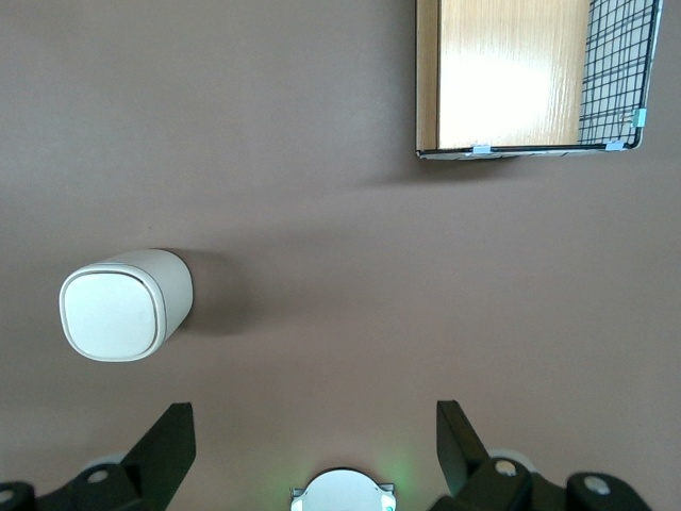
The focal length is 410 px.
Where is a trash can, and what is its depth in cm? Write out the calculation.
Pixel: (123, 302)
Edges: (112, 258), (145, 357)
Size in pixels = sqrt((145 - 112)**2 + (357 - 258)**2) = 104 px
Physical size ~ 13.6 cm
Distance from the camera = focal length * physical size / size in pixels = 410 * 13.6 / 104 = 53.6 cm
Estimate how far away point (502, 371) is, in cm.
69.0
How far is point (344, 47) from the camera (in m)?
0.579
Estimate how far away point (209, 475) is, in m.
0.737
